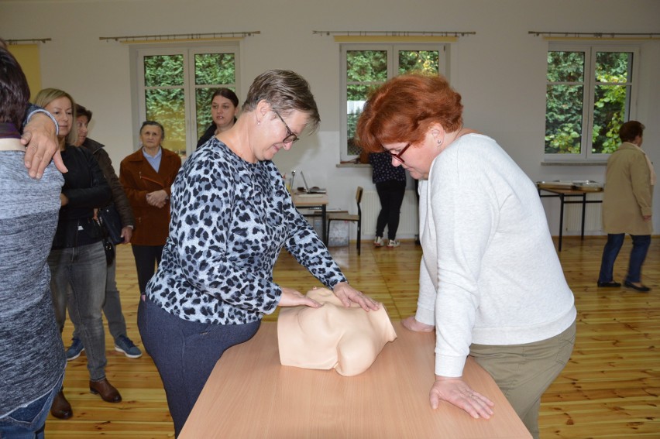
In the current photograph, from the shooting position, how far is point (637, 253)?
492 centimetres

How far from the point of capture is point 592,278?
215 inches

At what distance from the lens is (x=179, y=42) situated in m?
7.60

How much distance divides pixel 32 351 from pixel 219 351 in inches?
18.2

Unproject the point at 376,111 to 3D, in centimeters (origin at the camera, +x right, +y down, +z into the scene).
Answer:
(12, -27, 136)

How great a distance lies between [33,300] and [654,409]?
2.89 m

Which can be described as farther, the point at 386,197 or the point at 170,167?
the point at 386,197

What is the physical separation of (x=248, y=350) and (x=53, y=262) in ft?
5.24

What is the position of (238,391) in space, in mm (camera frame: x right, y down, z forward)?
(-217, 407, 1268)

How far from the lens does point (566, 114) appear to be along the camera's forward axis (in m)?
8.01

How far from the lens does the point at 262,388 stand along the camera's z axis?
4.22 feet

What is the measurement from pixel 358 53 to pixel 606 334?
17.5 feet

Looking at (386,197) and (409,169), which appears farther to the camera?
(386,197)

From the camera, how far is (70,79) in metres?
7.58

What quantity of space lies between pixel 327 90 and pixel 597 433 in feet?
19.3

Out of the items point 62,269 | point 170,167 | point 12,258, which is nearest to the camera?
point 12,258

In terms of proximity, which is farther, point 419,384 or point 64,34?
point 64,34

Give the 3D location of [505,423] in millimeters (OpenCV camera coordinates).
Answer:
(364, 424, 1112)

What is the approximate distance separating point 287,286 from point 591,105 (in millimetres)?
5631

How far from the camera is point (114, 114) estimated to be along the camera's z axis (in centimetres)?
762

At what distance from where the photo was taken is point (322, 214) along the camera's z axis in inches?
247

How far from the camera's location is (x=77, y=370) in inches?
128

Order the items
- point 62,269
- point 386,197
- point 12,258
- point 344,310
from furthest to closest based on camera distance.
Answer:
1. point 386,197
2. point 62,269
3. point 344,310
4. point 12,258
